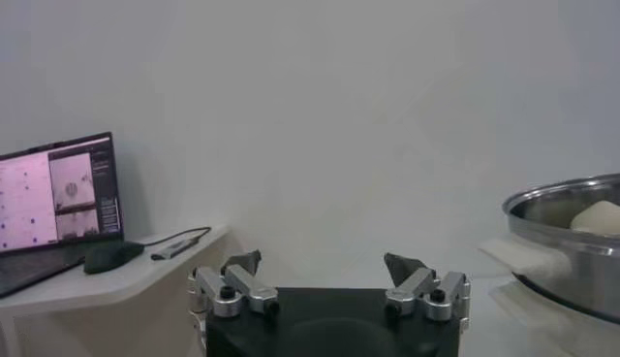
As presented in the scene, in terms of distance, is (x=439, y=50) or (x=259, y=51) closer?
(x=439, y=50)

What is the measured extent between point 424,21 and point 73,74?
0.841 m

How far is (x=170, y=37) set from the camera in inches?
29.04

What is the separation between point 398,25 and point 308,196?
0.409m

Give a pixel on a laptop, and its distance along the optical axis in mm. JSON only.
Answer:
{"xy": [59, 195], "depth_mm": 739}

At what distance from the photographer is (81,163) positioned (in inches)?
28.63

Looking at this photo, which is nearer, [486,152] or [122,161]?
[486,152]

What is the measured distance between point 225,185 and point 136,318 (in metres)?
0.438

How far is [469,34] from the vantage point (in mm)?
641

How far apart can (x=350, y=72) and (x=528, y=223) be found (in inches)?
18.47

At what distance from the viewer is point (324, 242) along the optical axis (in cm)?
72.6

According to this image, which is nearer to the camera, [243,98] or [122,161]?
[243,98]

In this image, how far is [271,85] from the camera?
27.94 inches

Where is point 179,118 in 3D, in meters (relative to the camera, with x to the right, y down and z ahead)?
(-0.312, -0.144, 0.751)

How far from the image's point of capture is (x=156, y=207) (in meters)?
0.783

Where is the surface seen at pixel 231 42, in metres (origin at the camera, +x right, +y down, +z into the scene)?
(-0.182, -0.310, 0.717)

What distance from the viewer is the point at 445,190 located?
0.674 meters

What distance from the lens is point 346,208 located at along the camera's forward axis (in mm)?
710
